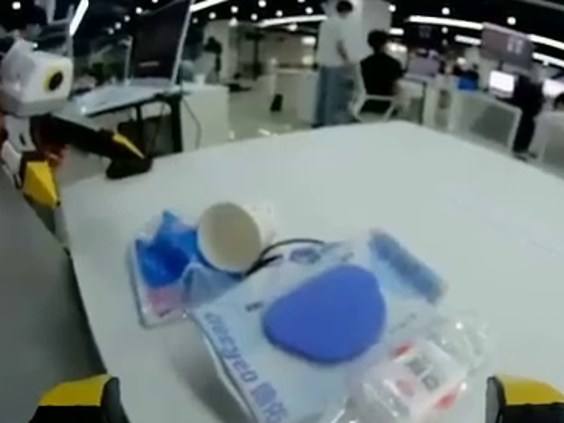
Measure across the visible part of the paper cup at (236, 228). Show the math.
Real span: about 6.8 cm
Edge pixels: (236, 203), (236, 271)
Span in the image = 271 - 203 = 68 px
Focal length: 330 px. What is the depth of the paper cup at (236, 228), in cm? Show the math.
Depth = focal length * real span / span in the image = 330 * 6.8 / 68 = 33.0 cm
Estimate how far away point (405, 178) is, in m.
0.622
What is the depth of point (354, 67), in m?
3.278
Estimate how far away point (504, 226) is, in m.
0.471
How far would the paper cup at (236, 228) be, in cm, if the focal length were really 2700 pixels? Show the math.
Depth = focal length * real span / span in the image = 2700 * 6.8 / 68 = 270.0 cm
